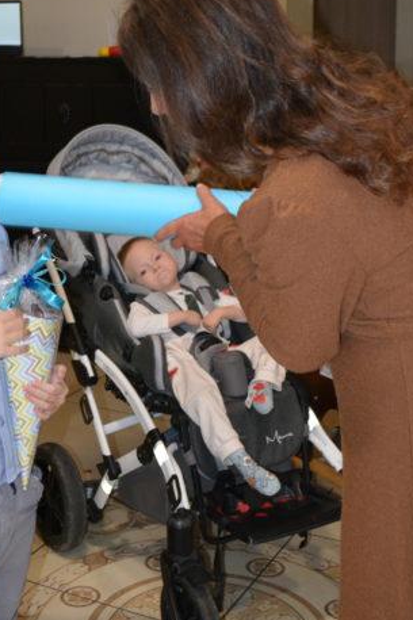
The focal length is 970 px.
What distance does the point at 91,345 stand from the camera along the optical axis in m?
2.63

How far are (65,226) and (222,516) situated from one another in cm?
102

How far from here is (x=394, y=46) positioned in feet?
27.0

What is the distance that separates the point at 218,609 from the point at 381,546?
1.07 meters

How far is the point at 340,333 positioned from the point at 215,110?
1.11ft

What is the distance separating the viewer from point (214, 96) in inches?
49.6

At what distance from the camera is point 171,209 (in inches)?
59.5

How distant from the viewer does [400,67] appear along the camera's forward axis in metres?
7.92

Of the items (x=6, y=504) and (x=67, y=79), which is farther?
(x=67, y=79)

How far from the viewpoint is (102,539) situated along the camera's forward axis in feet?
9.58

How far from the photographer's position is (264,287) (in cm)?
126

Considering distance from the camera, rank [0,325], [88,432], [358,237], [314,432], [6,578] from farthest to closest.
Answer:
[88,432] → [314,432] → [6,578] → [0,325] → [358,237]

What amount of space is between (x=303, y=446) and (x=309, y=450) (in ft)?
0.09

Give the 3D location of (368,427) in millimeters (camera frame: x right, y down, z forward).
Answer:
(219, 157, 1364)

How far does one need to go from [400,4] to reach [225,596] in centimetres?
651

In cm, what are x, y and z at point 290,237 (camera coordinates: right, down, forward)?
(10, -9, 122)

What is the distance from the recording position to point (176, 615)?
233 centimetres

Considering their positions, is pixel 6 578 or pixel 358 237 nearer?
pixel 358 237

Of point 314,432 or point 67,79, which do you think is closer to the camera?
point 314,432

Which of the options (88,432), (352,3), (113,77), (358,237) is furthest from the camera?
(352,3)

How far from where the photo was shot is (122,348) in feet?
8.46

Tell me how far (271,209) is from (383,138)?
175 millimetres

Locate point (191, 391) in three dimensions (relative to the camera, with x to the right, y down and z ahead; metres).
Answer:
(-0.04, 0.20, 2.41)
